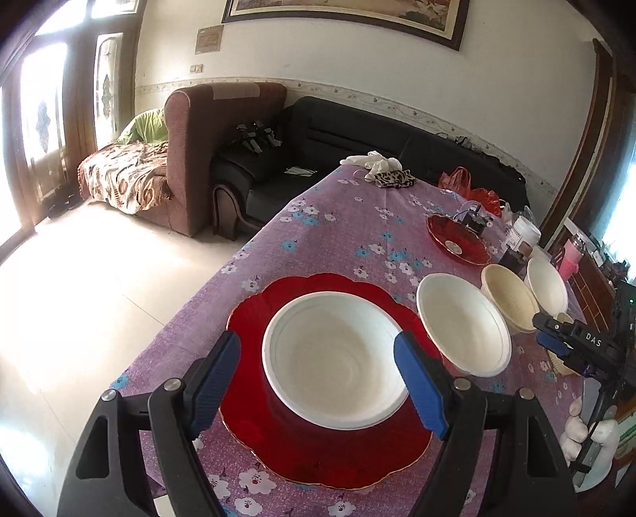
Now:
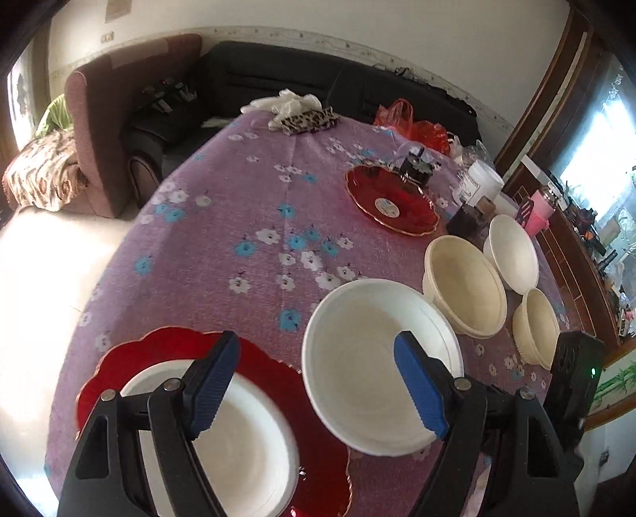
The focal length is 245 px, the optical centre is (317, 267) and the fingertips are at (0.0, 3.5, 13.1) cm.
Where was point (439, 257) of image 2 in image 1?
[490, 278]
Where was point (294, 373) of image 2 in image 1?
[412, 313]
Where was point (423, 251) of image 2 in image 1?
[479, 274]
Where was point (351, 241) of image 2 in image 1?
[431, 263]
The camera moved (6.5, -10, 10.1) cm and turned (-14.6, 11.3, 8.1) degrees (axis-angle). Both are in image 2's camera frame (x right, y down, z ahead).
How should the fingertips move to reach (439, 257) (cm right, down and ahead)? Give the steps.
In image 1: (490, 278)
Lens distortion: noticeable, but triangulation still works here
Corrected for the turn = (490, 278) rotated by (14.6, -11.3, -8.1) degrees = (425, 197)
Shift in y = 197 − 257 = -60 px
Pixels from centre = 197 − 267 = -70 px
Depth = (focal length × move down − pixels from centre × move ahead) ÷ shift = (245 × (-10) − (-70) × 10.1) ÷ (-60) = (-2450 − (-707)) ÷ (-60) = -1743 ÷ (-60) = 29.1 cm
Right of the camera ≈ 15.8 cm
Down from the camera ≈ -1.3 cm
From the fingertips = (right, down, depth) − fingertips = (15.8, -1.3, 29.1) − (0.0, 3.5, 13.1) = (15.8, -4.8, 16.0) cm
Between the fingers? no
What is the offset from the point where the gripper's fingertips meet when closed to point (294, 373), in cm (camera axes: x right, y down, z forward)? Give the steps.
In image 1: (412, 313)
Lens distortion: small
Corrected for the turn = (412, 313) rotated by (14.6, -11.3, -8.1) degrees = (360, 240)
Shift in y = 240 − 373 = -133 px
Pixels from centre = 240 − 267 = -27 px
Depth = (focal length × move down − pixels from centre × move ahead) ÷ shift = (245 × (-10) − (-27) × 10.1) ÷ (-133) = (-2450 − (-272.7)) ÷ (-133) = -2177.3 ÷ (-133) = 16.4 cm
Right of the camera ≈ -1.7 cm
Down from the camera ≈ 7.6 cm
From the fingertips = (right, down, depth) − fingertips = (-1.7, 7.6, 16.4) − (0.0, 3.5, 13.1) = (-1.7, 4.1, 3.3) cm
Between the fingers? no
